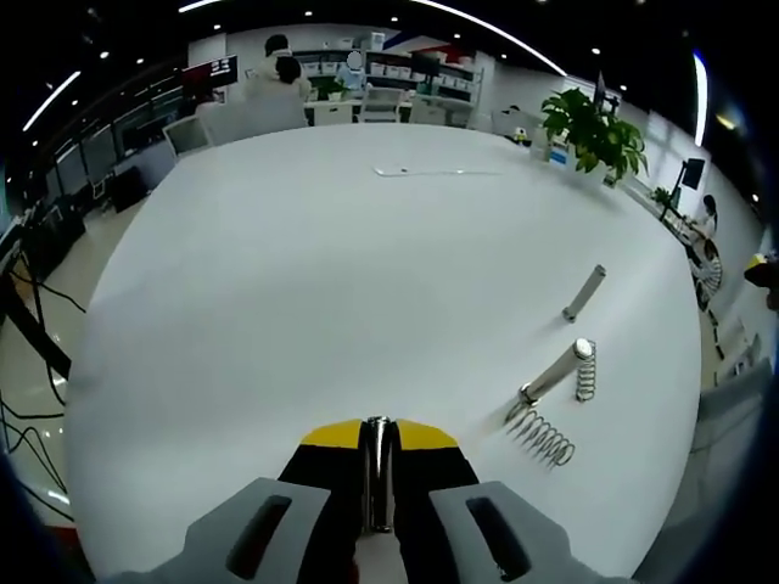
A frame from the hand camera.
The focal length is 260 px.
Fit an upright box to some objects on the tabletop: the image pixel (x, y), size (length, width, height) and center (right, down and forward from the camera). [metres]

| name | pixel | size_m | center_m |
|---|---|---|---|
| silver metal rod | [579, 351] | [0.016, 0.010, 0.059] | [0.095, 0.048, 0.121] |

